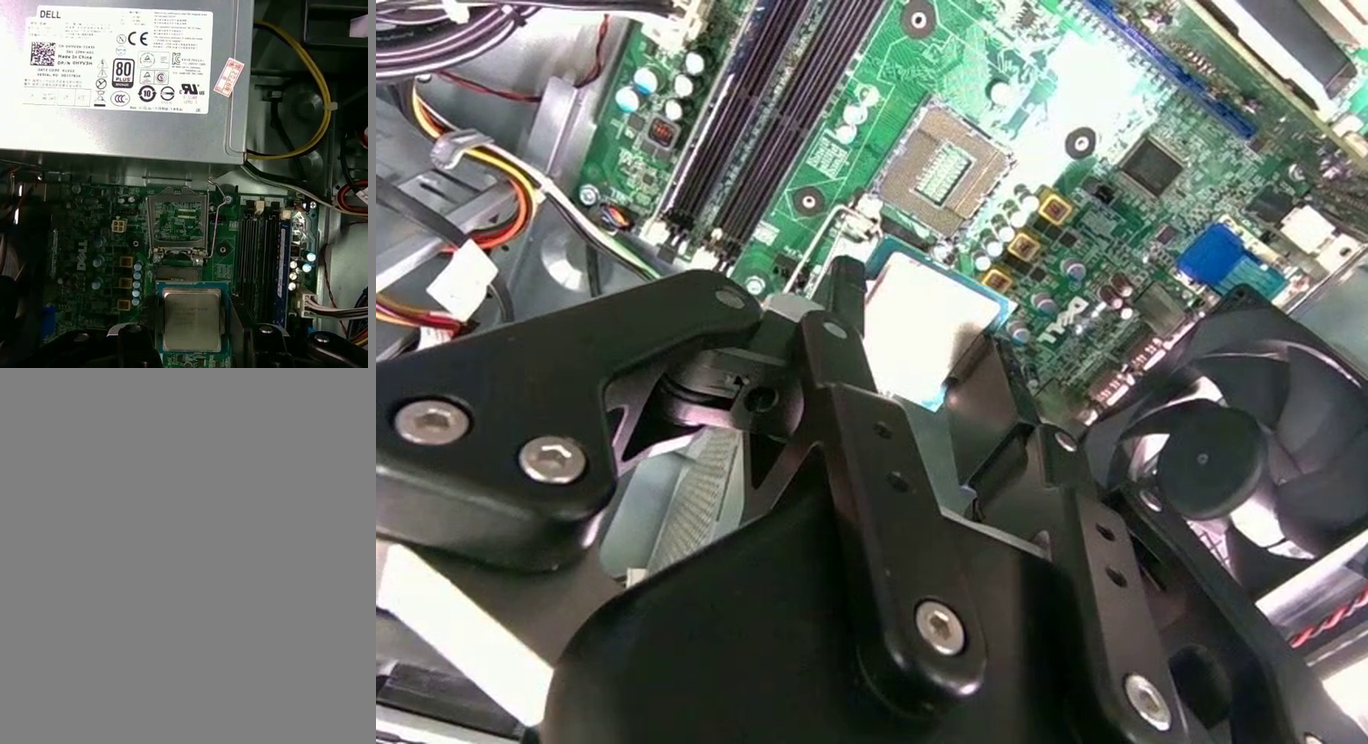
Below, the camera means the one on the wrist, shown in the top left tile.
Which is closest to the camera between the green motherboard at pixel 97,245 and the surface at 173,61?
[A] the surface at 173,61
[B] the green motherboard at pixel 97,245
A
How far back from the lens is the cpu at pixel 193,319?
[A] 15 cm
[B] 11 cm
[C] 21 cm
A
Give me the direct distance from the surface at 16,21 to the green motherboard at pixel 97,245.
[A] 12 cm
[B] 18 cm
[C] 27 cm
B
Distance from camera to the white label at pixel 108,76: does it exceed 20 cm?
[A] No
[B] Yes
A
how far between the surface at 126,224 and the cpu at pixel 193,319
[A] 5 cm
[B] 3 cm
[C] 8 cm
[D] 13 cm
D
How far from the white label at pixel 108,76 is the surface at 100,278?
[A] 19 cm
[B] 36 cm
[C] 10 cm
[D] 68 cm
A
